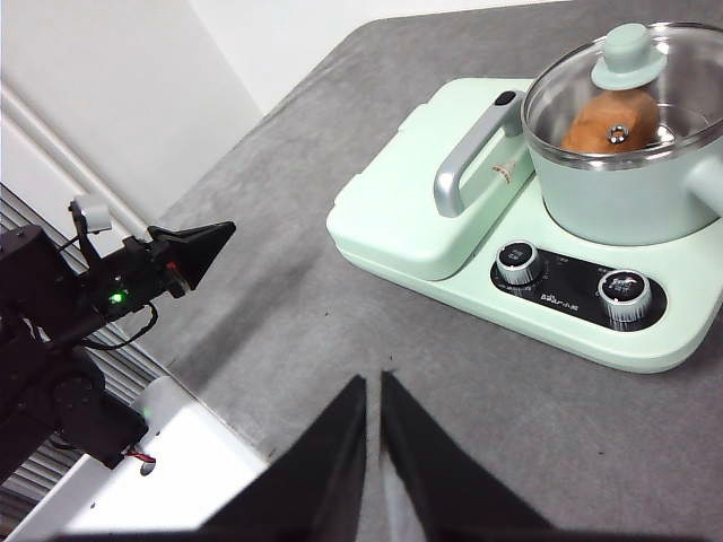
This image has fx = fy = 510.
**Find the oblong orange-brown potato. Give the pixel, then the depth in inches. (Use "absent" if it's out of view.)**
<611, 120>, 14.6 in

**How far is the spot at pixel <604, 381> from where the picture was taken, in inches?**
15.5

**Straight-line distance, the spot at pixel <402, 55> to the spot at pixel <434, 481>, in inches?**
36.1

